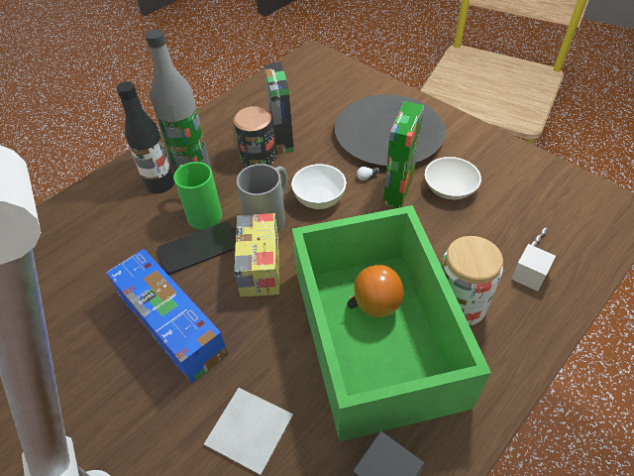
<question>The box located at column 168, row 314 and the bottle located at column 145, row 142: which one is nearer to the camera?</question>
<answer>The box.</answer>
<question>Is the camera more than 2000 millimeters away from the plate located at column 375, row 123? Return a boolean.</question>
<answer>False</answer>
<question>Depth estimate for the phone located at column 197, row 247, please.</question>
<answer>Approximately 972 millimeters.</answer>
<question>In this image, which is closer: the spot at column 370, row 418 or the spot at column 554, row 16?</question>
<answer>The spot at column 370, row 418.</answer>
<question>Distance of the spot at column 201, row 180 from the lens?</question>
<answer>Approximately 1000 millimeters.</answer>
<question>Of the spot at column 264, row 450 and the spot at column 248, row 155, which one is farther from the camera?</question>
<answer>The spot at column 248, row 155.</answer>
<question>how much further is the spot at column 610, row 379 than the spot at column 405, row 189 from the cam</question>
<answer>Approximately 682 millimeters.</answer>
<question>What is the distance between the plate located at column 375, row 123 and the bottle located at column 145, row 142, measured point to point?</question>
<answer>Approximately 498 millimeters.</answer>
